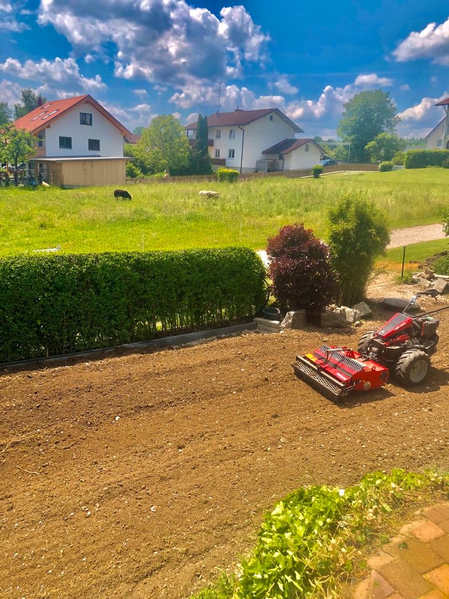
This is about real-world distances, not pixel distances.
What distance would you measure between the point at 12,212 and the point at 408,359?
786 inches

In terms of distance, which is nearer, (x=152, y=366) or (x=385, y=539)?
(x=385, y=539)

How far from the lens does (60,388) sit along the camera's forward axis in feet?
20.4

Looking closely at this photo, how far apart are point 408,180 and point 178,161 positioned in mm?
27593

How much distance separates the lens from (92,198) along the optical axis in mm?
28000

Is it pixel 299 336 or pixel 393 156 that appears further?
pixel 393 156

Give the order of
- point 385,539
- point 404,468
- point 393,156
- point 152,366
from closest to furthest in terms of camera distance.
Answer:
point 385,539 → point 404,468 → point 152,366 → point 393,156

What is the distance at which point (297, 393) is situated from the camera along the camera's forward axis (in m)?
6.46

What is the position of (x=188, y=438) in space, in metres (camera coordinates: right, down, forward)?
(-0.42, 1.61, 5.35)

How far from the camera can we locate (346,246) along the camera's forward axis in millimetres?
10469

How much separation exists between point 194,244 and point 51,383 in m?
11.3

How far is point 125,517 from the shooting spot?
4176 millimetres

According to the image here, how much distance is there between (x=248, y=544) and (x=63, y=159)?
4196cm

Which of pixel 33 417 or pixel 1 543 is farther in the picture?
pixel 33 417

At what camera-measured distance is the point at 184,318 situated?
890 cm

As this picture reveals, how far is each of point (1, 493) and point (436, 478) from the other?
4225 mm

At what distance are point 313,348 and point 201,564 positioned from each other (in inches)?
188

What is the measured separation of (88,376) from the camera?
6.57 metres

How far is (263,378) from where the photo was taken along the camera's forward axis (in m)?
6.80

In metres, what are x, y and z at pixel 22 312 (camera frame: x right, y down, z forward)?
(-3.06, 0.19, 6.96)

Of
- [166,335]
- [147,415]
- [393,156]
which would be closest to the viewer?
[147,415]

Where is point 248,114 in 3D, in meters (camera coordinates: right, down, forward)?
(3.34, -25.70, 64.06)

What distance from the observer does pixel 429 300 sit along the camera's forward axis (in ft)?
37.7
